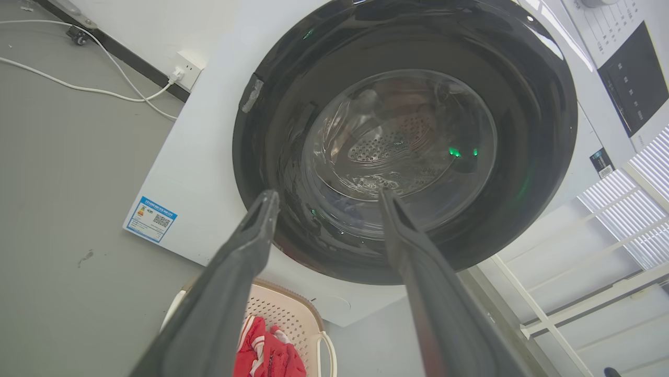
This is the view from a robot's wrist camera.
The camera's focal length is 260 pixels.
What's the distance from my viewpoint to pixel column 420, row 169, in millimetres? No need to be exact.
471mm
How much deeper does pixel column 137, row 189 sit in the image than pixel column 574, row 74, in millimetres? No need to be exact.
272mm
In this picture, how far from the camera is pixel column 202, row 60, in millimetres? No need to be exact.
908mm
I want to know how far pixel column 440, row 162 is from the camera. (in millimetres) No need to be exact.
453mm
Work out whether pixel column 243, row 24 or pixel column 188, row 35 is the more distant one.
pixel column 188, row 35
Estimate the real-world distance between pixel column 243, row 24 and pixel column 420, row 169. (in millimetres) No need to be exact.
360mm
